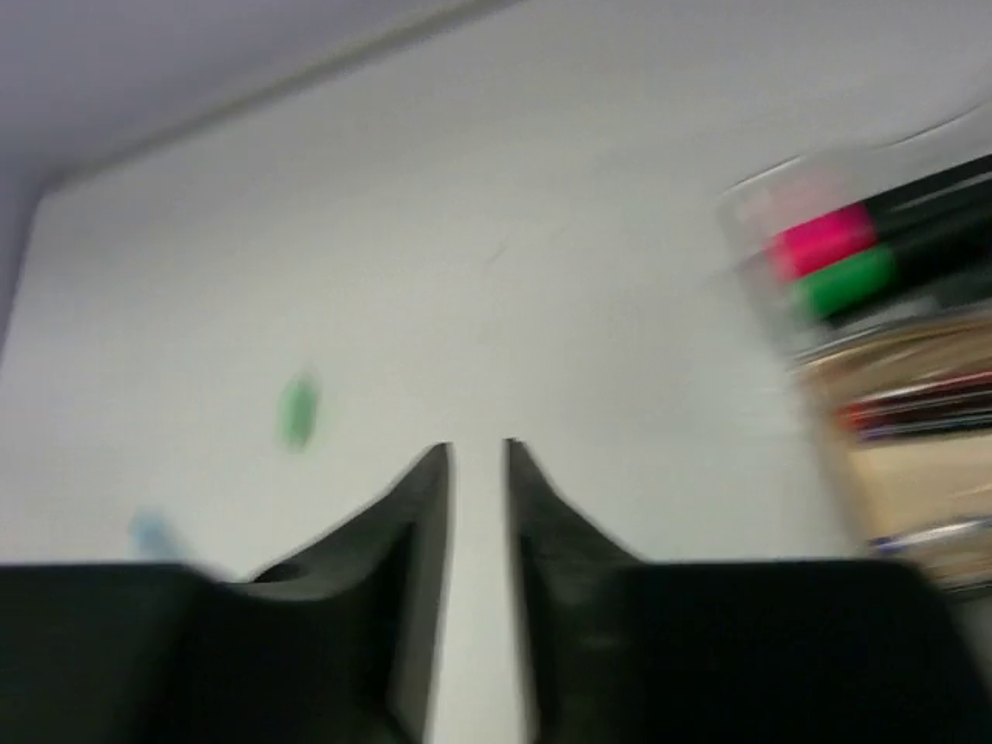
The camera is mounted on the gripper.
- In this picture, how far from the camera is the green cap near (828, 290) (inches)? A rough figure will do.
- I'd say 11 in.
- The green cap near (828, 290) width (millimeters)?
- About 19 mm.
